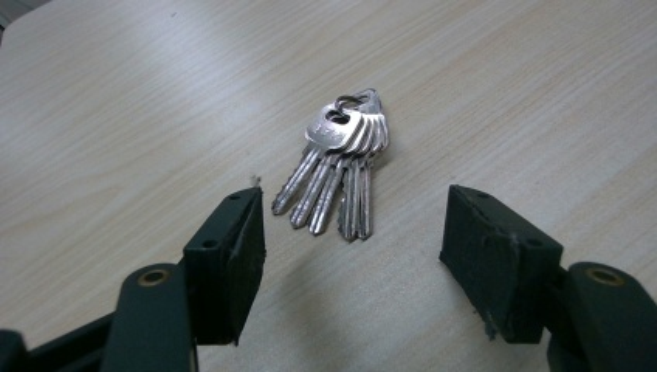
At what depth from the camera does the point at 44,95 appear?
26.2 centimetres

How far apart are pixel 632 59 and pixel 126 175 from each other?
0.795 ft

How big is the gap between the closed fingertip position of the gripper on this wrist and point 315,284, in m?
0.030

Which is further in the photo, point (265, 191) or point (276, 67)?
point (276, 67)

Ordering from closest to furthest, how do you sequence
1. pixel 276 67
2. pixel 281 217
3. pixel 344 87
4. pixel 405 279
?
pixel 405 279
pixel 281 217
pixel 344 87
pixel 276 67

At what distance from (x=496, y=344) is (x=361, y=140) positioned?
8.7cm

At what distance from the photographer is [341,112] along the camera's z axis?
0.154 metres

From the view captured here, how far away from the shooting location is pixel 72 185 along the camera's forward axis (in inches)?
7.25

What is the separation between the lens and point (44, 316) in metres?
0.137

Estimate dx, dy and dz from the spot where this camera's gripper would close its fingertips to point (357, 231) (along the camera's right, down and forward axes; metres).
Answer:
(0.001, 0.009, 0.011)

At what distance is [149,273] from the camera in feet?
0.209

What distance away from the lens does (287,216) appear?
0.449 feet

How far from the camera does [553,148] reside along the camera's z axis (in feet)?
0.409

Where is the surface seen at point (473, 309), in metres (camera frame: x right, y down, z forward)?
(0.044, 0.037, 0.101)

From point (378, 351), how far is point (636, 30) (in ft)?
0.584

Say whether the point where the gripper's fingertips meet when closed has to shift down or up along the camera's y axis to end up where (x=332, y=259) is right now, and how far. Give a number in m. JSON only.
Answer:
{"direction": "down", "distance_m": 0.019}

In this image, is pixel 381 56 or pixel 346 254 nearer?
pixel 346 254

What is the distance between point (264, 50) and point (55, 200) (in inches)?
5.83

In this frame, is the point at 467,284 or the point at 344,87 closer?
the point at 467,284

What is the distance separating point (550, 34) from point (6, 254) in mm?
286

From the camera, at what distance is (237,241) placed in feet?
0.248

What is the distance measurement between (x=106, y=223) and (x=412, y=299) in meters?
0.144

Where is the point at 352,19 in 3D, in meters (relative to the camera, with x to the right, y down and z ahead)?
(0.015, -0.107, 0.215)

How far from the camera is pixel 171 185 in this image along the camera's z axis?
0.538ft

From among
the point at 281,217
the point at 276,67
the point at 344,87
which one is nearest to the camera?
the point at 281,217

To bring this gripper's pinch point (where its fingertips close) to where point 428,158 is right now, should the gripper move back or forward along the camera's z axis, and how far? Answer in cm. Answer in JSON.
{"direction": "forward", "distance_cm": 2.2}

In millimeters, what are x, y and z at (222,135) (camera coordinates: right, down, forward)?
(-56, -27, 177)
